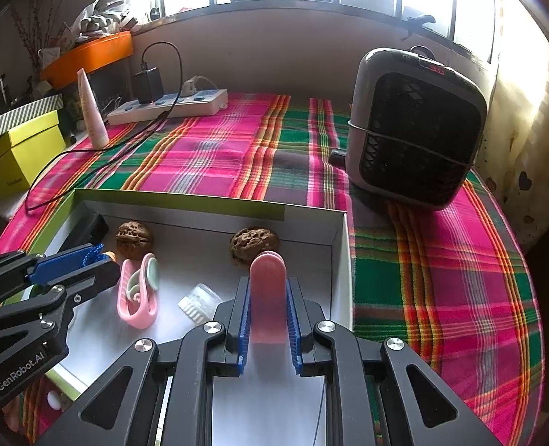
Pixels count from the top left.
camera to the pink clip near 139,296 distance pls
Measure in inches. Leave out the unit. 4.4
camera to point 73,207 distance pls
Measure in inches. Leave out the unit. 6.1
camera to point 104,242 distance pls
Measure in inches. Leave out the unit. 6.1
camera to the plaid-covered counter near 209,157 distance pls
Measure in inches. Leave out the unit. 9.2
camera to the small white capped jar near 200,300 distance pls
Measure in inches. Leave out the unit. 4.1
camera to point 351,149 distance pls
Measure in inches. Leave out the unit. 7.0
